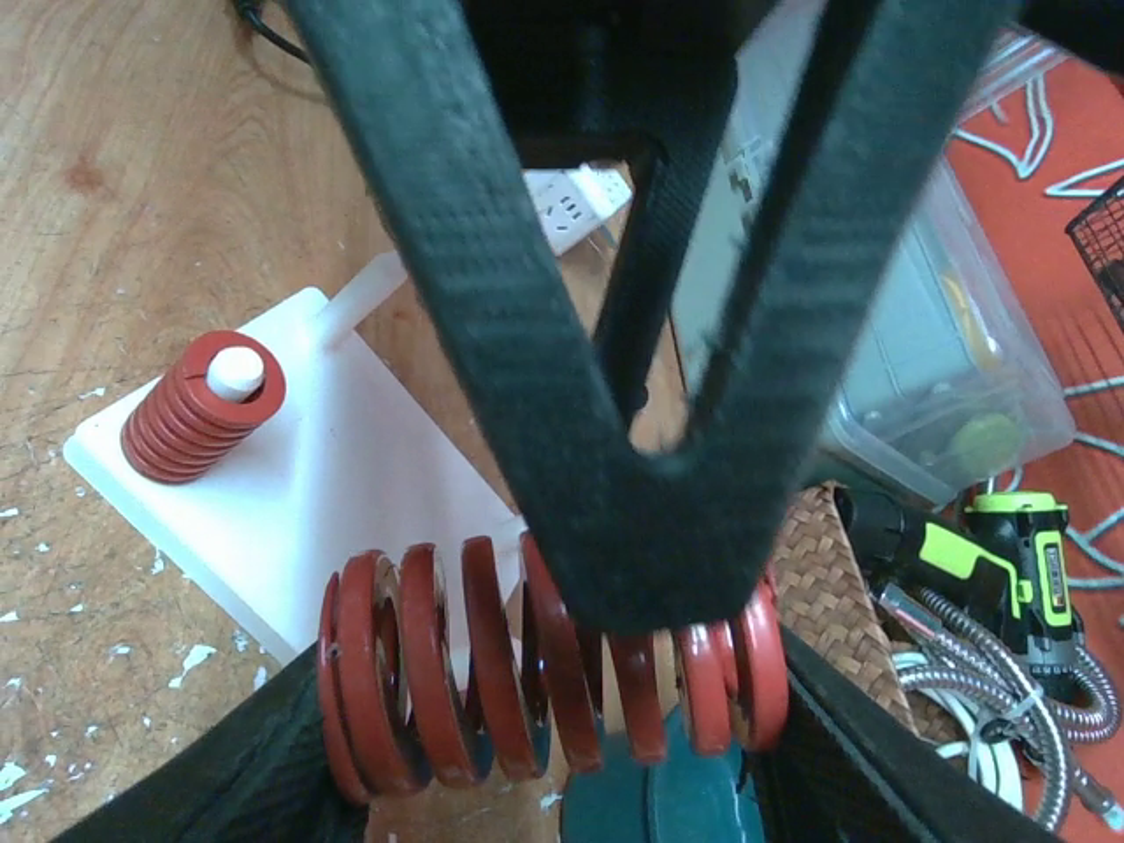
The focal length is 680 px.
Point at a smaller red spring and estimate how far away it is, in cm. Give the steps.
Location: (194, 408)
Edges: (165, 373), (237, 445)
Size in the image = sqrt((237 - 165)^2 + (445 - 373)^2) = 102 px
Real size: about 2.8 cm
Distance from the camera = focal length * real size / size in the image = 680 * 2.8 / 102 = 18.7 cm
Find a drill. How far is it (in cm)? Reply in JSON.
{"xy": [1001, 562], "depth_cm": 47.1}
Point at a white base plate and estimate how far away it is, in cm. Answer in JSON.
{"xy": [352, 492], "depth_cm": 26.9}
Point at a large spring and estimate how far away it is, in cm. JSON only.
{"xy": [439, 668], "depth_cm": 7.2}
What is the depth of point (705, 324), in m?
0.54
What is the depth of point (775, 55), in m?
0.57
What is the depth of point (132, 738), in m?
0.20
